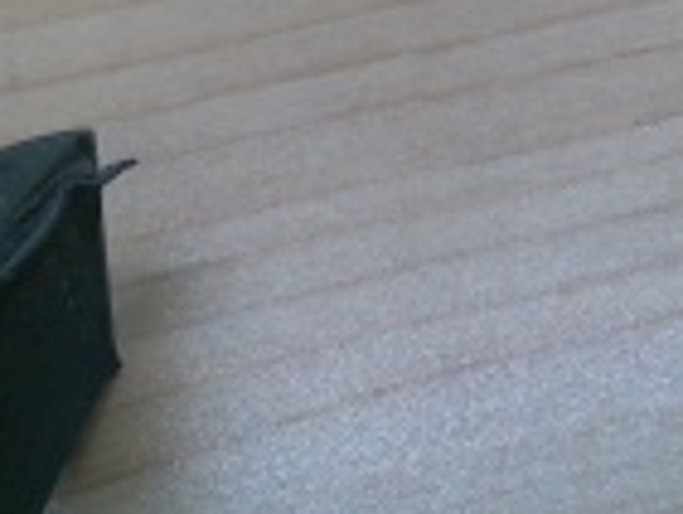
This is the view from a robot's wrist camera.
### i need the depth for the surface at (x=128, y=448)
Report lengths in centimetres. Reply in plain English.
11.1cm or so.

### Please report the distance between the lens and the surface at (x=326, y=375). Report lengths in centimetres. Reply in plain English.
That's 11.3cm.

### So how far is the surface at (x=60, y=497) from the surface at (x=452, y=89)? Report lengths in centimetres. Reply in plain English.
They're about 6.2cm apart.

